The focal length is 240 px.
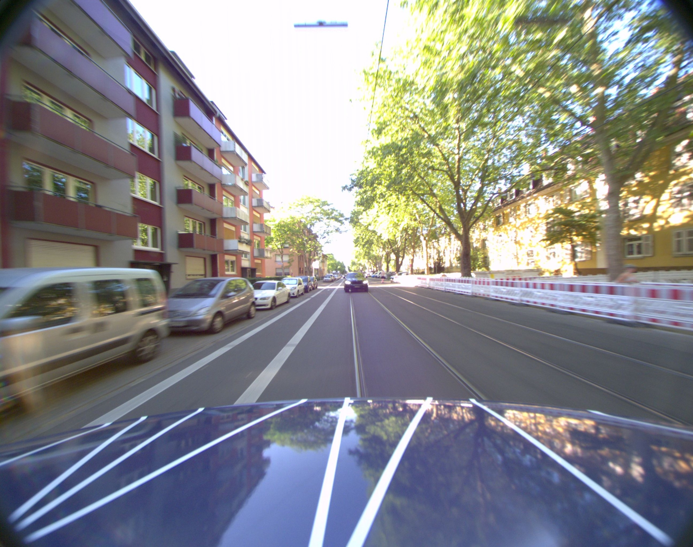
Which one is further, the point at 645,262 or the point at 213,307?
the point at 645,262

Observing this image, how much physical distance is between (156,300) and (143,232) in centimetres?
1292

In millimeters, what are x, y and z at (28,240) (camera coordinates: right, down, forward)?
(-10925, -1216, 8325)

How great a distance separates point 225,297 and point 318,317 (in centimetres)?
352

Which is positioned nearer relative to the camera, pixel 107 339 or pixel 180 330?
pixel 107 339

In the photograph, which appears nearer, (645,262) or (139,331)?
(139,331)

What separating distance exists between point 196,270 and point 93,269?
23.2 feet

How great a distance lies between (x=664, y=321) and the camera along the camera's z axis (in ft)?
18.8

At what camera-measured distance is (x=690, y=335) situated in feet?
17.4

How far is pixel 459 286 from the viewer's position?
1929 cm

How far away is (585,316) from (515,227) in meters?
29.9

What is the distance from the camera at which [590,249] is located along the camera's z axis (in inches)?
877

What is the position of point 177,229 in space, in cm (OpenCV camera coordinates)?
(-1086, -295, 1546)

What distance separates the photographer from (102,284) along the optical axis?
12.8ft

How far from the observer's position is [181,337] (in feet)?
22.9

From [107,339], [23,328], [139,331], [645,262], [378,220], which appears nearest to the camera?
[23,328]

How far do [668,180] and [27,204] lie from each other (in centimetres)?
3374

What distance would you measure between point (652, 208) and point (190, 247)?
32.3 meters

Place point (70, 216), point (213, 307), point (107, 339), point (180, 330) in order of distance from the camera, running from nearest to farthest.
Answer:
point (107, 339), point (180, 330), point (213, 307), point (70, 216)

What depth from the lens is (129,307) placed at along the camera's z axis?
14.0ft

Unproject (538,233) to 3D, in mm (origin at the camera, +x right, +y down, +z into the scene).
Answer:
(22271, -5004, 28385)

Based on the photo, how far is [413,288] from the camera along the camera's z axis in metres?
24.5

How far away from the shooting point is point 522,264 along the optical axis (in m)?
31.2
